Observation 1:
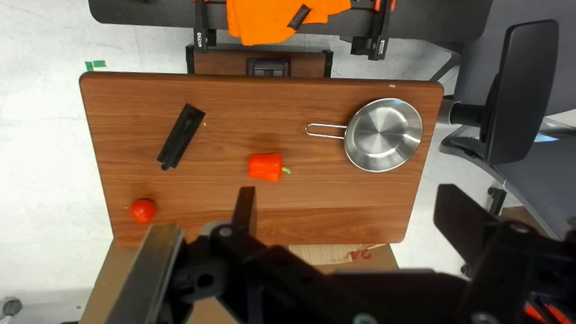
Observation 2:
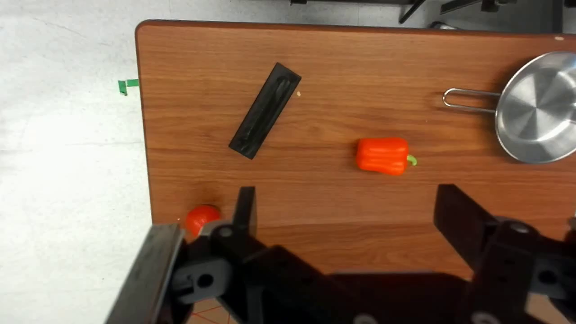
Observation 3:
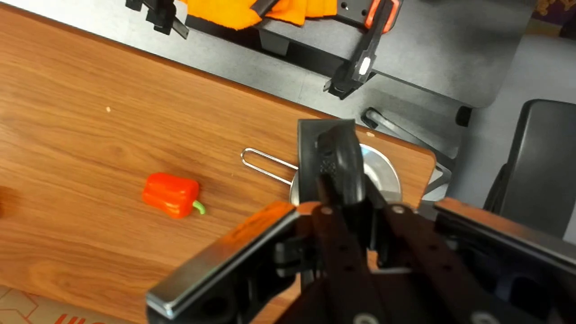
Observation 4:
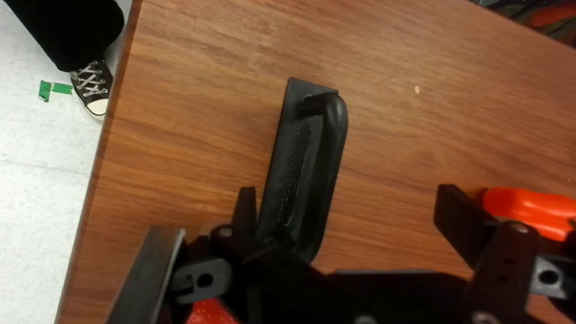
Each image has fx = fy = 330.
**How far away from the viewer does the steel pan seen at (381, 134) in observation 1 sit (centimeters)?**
57.9cm.

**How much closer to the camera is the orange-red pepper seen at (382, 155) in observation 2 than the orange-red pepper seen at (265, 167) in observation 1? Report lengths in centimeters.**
16.7cm.

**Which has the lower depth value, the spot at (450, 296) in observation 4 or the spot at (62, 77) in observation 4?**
The spot at (450, 296) in observation 4.

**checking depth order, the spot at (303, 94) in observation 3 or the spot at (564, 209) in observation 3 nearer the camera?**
The spot at (564, 209) in observation 3.

